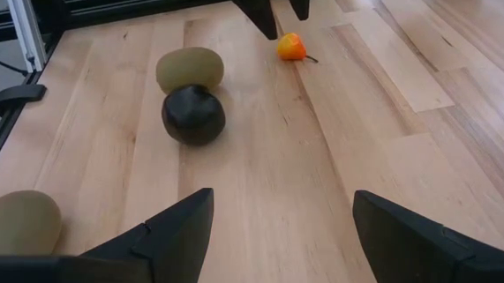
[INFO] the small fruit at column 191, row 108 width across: 5.4 centimeters
